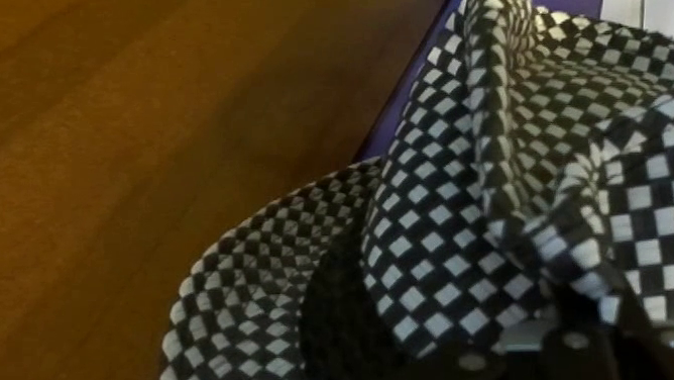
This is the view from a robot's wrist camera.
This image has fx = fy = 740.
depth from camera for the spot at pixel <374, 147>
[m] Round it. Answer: around 0.97 m
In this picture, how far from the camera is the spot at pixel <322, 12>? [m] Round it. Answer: around 0.96 m
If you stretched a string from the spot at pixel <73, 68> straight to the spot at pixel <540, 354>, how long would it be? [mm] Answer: around 551 mm
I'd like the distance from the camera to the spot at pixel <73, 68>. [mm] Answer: around 606 mm
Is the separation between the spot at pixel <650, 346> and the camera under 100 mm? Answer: no
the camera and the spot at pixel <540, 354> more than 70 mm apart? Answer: yes
